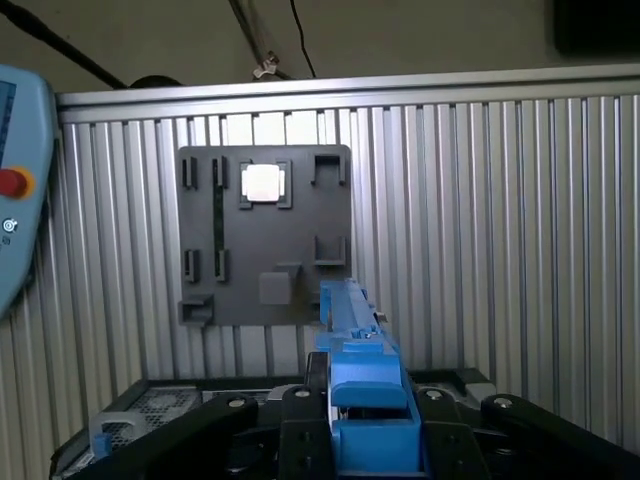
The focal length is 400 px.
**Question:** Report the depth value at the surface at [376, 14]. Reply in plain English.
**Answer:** Depth: 125cm.

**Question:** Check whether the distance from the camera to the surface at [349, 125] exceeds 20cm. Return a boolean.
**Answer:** true

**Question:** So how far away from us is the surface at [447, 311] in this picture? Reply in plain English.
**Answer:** The camera is 48cm from the surface at [447, 311].

